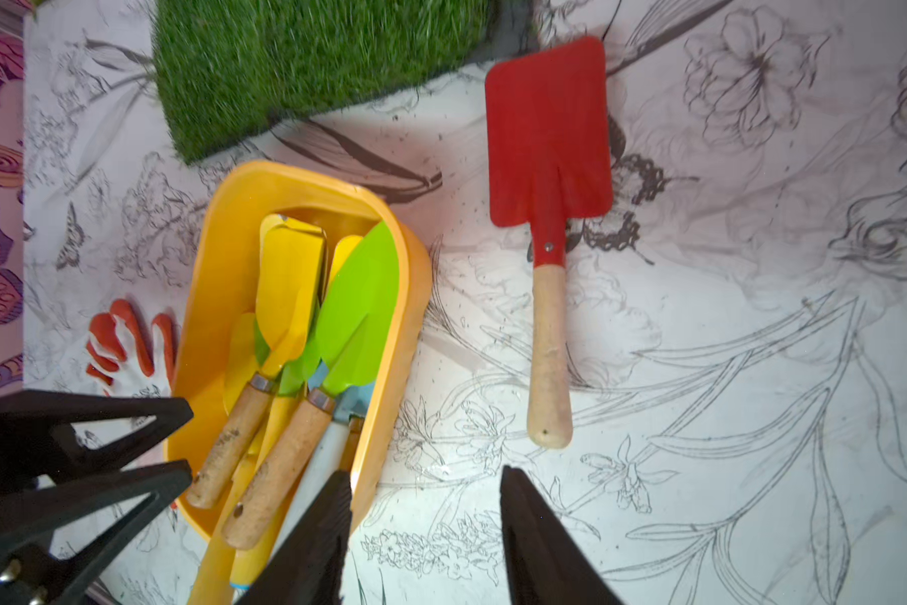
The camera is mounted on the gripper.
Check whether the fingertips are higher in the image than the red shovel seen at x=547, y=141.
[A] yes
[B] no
[B]
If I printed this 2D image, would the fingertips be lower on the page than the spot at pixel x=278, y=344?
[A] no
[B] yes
[B]
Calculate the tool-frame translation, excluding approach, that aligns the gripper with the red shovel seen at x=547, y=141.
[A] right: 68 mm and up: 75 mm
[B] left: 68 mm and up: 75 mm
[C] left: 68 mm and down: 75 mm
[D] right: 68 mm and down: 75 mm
[A]
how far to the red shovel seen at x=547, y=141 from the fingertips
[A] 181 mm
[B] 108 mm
[A]
